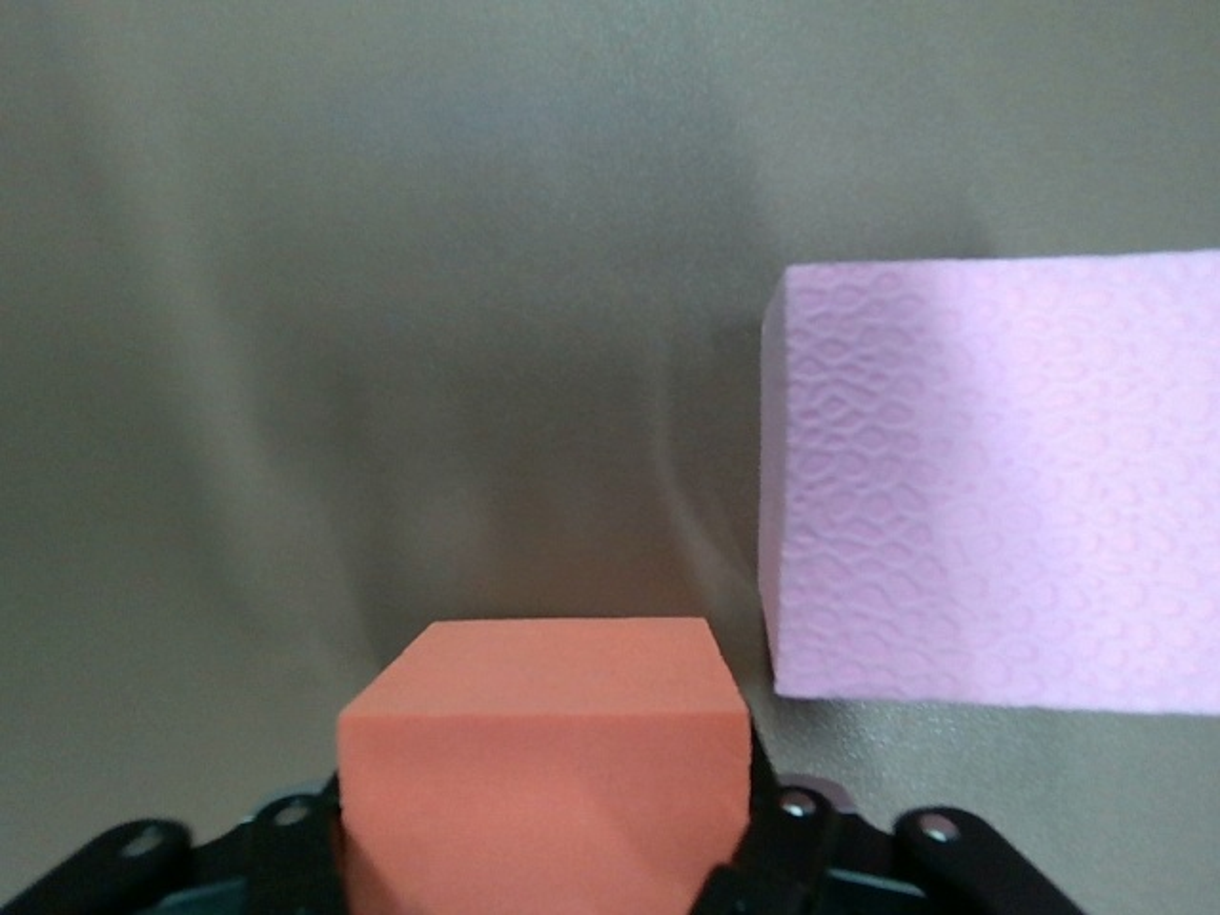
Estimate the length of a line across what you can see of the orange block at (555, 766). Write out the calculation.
True size ≈ 6.0 cm
Endpoints: (340, 766), (748, 766)
Apparent size = 748 - 340 = 408 px
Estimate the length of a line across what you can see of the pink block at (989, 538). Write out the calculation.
True size ≈ 5.7 cm
Endpoints: (989, 262), (989, 702)
Apparent size = 702 - 262 = 440 px
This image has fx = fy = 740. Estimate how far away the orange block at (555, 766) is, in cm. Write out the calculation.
Distance from the camera = focal length × true size / apparent size = 740 × 6.0 / 408 = 10.9 cm
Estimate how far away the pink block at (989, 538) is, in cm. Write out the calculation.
Distance from the camera = focal length × true size / apparent size = 740 × 5.7 / 440 = 9.6 cm
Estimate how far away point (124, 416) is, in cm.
17.4
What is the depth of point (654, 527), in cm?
16.0
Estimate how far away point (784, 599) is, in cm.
9.8
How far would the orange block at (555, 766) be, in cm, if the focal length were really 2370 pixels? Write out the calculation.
Distance from the camera = focal length × true size / apparent size = 2370 × 6.0 / 408 = 34.9 cm
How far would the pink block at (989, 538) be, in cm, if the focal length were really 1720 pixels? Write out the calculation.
Distance from the camera = focal length × true size / apparent size = 1720 × 5.7 / 440 = 22.3 cm
